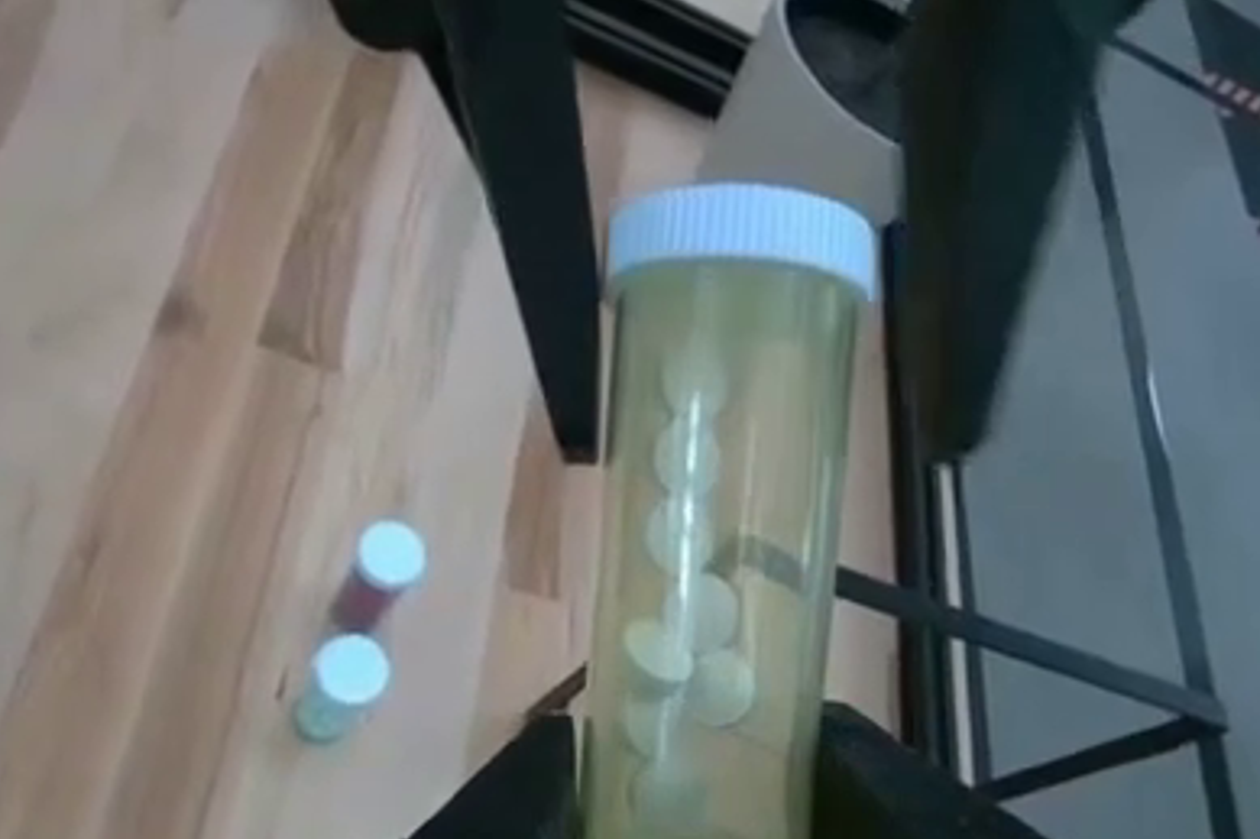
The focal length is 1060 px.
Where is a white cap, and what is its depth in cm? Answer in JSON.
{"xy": [736, 231], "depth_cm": 9.5}
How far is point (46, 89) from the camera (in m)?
0.492
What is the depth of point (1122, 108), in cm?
285.8
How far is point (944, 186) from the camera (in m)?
0.111
